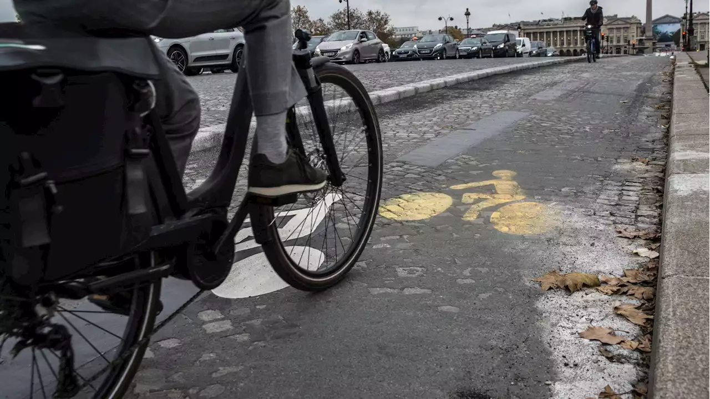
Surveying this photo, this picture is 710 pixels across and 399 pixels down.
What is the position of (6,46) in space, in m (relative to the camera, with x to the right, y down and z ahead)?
(-0.68, -0.30, 1.31)

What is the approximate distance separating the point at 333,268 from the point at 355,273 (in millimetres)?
228

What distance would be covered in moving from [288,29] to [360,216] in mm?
1327

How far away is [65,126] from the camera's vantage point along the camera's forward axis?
1.43 metres

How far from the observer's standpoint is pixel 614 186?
4.83m

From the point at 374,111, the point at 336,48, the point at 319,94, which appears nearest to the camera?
the point at 319,94

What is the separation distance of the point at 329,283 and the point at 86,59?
1718 millimetres

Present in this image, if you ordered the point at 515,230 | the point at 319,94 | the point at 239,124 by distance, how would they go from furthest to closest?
the point at 515,230 > the point at 319,94 > the point at 239,124

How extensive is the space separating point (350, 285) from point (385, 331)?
20.6 inches

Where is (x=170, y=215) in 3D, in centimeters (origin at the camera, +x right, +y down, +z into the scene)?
(-54, 5, 194)

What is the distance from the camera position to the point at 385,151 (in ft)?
21.2

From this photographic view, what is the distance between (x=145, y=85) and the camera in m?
1.64

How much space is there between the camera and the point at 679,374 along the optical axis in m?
1.94

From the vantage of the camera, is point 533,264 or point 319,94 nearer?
point 319,94

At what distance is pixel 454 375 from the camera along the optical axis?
2.21m

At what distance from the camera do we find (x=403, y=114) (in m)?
9.13

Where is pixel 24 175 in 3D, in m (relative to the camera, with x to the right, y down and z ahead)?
(-0.68, -0.05, 1.38)

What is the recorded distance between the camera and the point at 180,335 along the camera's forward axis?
2.56m

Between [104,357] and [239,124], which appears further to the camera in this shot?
[239,124]

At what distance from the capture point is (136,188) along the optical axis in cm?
166

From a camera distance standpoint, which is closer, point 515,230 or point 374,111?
point 374,111

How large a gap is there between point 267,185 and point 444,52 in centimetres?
3784

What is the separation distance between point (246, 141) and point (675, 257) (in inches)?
74.4
